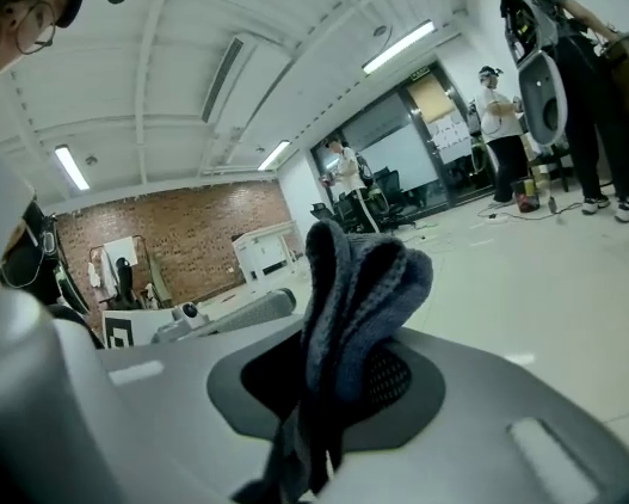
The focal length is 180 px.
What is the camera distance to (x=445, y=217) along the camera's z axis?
208.5cm

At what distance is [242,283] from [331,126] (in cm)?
412.0

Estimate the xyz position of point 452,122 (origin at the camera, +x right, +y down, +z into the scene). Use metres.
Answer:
(2.284, -2.112, 2.015)

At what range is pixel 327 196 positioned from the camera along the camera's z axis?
4261mm

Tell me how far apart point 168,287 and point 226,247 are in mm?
1428

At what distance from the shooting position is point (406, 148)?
9.103ft

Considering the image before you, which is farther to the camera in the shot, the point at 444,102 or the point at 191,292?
the point at 191,292

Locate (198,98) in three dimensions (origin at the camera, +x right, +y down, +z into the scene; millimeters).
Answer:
(-1735, -2112, 1820)

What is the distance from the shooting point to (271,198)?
4.91 m

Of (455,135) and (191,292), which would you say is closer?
(455,135)

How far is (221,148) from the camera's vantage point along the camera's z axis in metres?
3.23

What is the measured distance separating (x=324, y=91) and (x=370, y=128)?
3.986ft

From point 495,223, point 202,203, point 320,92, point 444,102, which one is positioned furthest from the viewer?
point 202,203

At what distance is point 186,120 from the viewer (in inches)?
81.23

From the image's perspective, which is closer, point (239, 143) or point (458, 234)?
point (458, 234)

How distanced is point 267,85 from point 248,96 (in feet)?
1.03

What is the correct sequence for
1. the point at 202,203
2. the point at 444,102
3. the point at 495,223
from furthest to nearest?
the point at 202,203
the point at 444,102
the point at 495,223

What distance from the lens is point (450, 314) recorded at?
533mm

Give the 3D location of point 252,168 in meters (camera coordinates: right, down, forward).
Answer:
(-1.689, -2.160, 4.388)

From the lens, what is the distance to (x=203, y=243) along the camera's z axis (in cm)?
358.1

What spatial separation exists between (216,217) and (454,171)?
4.89m

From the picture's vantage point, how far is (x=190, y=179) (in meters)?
3.55

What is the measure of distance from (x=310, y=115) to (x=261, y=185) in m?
2.35
